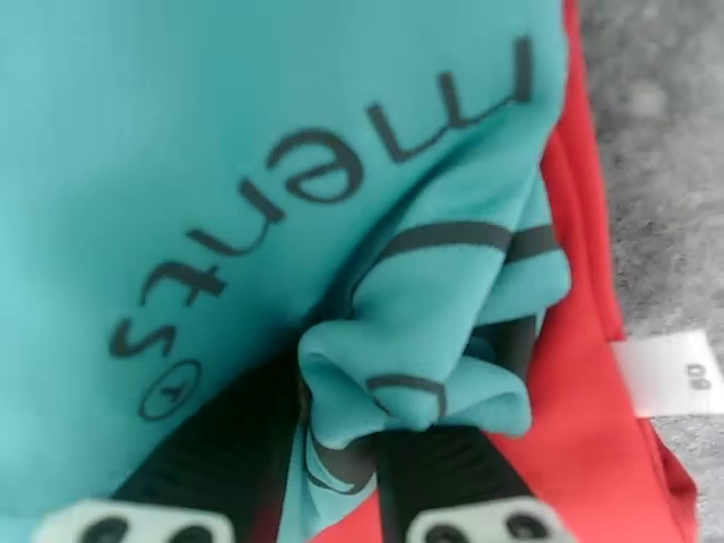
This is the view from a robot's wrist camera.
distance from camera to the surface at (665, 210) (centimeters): 11.7
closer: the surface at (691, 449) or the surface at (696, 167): surface at (696, 167)
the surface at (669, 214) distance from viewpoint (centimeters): 11.8
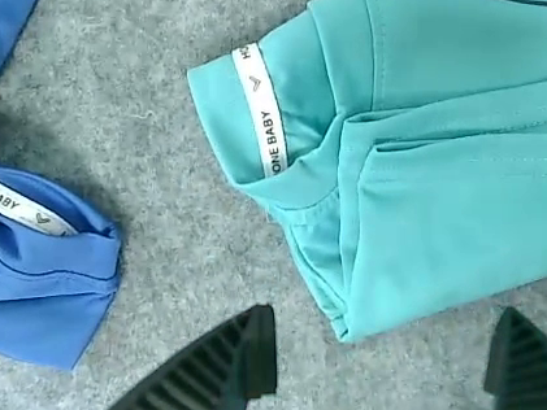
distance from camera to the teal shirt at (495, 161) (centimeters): 20.9
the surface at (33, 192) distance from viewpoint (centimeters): 22.7
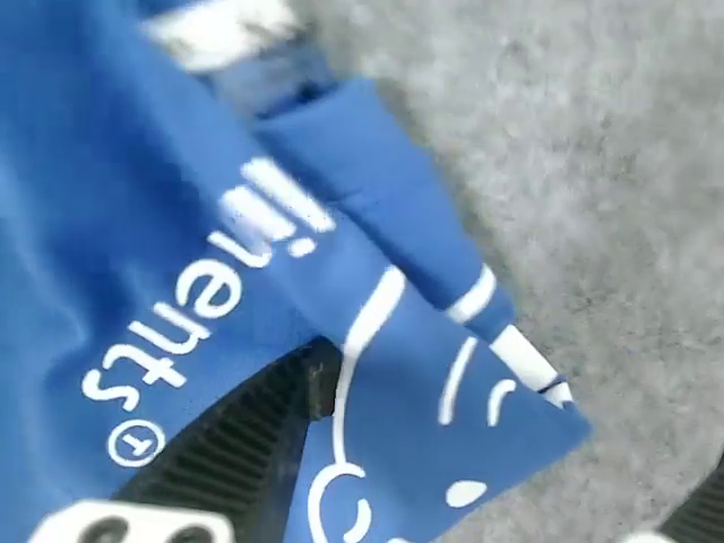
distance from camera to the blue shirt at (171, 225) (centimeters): 11.3
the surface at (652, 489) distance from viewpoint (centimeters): 15.7
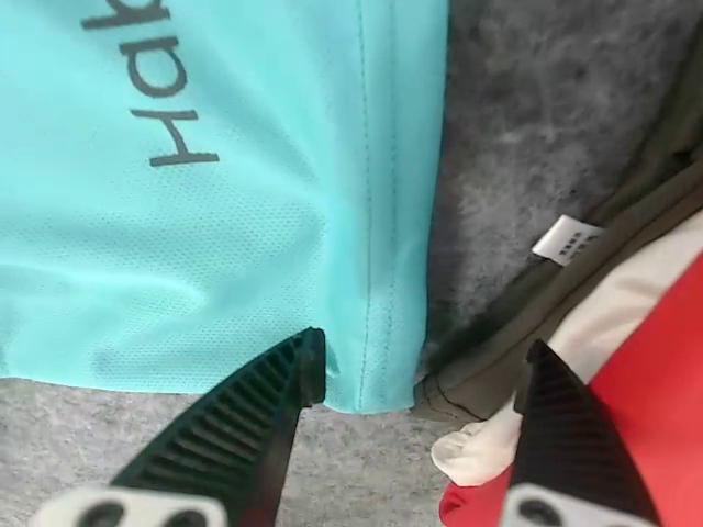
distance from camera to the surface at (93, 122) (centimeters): 11.9
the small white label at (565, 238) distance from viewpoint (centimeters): 12.6
